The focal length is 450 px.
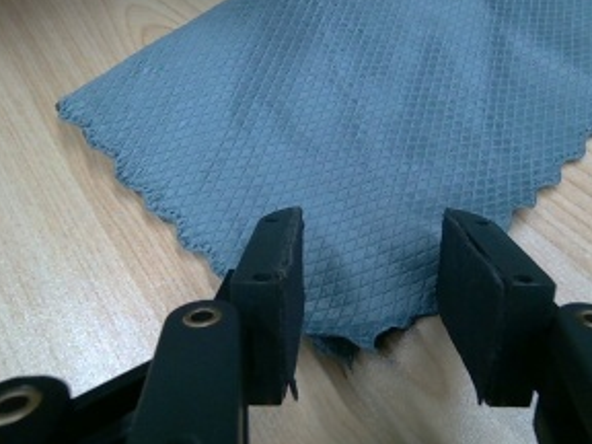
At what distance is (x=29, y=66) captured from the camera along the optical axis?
16.3cm

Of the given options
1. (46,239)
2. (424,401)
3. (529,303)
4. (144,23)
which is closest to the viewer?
(529,303)

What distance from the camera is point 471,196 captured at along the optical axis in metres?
0.109

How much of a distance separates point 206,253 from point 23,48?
11.7 centimetres

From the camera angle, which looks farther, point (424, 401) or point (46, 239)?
point (46, 239)

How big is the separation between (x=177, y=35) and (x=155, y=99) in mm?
31

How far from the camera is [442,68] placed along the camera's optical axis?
14.1 cm

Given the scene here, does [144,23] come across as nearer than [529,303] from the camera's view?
No

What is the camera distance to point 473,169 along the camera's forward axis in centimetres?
12.0

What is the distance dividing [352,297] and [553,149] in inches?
3.04

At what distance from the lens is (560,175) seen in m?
0.120

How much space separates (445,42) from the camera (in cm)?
14.7

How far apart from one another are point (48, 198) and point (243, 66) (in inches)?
2.69

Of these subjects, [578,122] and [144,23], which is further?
[144,23]

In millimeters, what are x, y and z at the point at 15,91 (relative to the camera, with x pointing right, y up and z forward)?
(-93, 43, 158)

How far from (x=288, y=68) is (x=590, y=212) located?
0.096 meters

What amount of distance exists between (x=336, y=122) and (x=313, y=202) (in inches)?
1.23

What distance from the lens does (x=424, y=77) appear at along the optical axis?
140 mm

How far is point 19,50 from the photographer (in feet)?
0.550

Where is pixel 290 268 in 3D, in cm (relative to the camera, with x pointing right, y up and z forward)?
(-0.1, -0.8, 7.5)

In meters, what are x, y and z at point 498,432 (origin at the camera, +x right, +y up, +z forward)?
(0.044, -0.046, 0.092)

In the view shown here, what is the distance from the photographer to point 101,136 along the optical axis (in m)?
0.132

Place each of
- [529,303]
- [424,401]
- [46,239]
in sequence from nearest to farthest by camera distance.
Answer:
[529,303]
[424,401]
[46,239]
